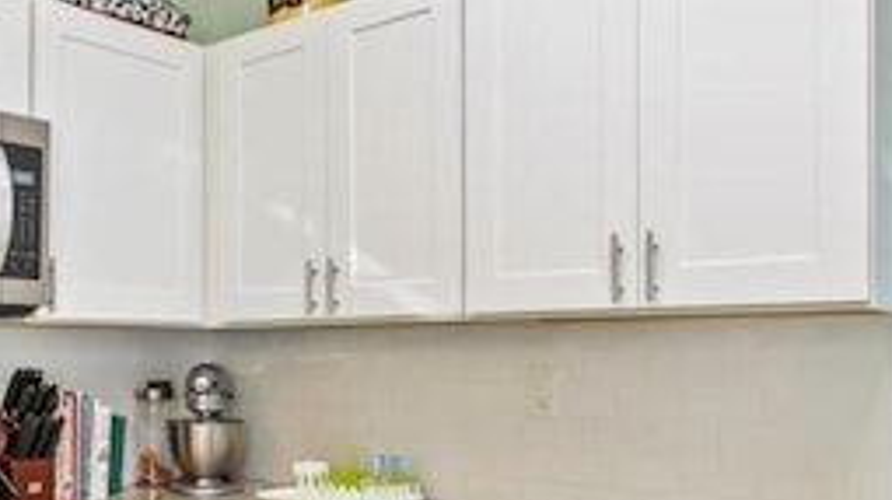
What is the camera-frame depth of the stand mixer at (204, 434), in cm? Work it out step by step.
Edge pixels: (197, 363), (211, 491)
Actual size across the view: about 37.4 cm
Apparent size = sqrt((211 - 197)^2 + (491 - 363)^2) = 129 px
Focal length: about 1010 px
Depth = focal length * actual size / apparent size = 1010 * 37.4 / 129 = 292.8 cm
